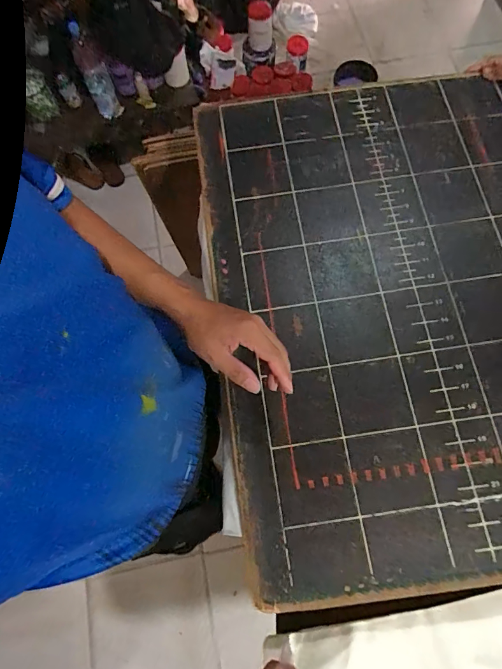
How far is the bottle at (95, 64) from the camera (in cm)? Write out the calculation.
Edge pixels: (70, 21), (115, 118)
Actual size ≈ 40.8 cm
Apparent size = √((115 - 70)² + (118 - 21)²) = 107 px
Focal length ≈ 380 px
Distance = focal length × actual size / apparent size = 380 × 40.8 / 107 = 144.9 cm
